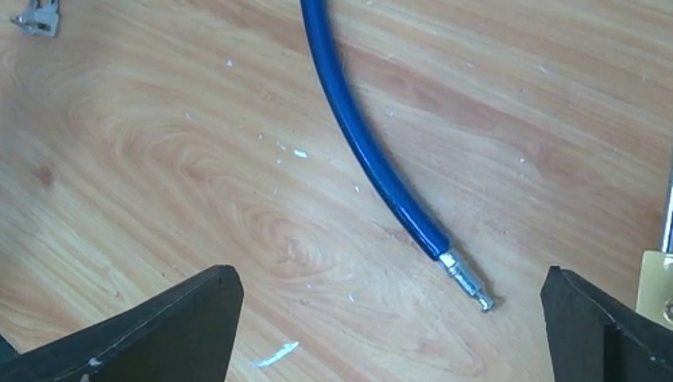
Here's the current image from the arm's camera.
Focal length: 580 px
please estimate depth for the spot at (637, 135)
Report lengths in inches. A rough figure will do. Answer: Approx. 9 inches
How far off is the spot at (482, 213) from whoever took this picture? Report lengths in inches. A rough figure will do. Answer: Approx. 10 inches
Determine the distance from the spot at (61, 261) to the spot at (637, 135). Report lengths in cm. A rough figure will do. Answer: Approx. 35 centimetres
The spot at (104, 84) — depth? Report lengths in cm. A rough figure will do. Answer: Approx. 38 centimetres
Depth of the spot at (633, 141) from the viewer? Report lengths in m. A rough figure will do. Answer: Approx. 0.22 metres
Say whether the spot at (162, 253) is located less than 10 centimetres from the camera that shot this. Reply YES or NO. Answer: NO
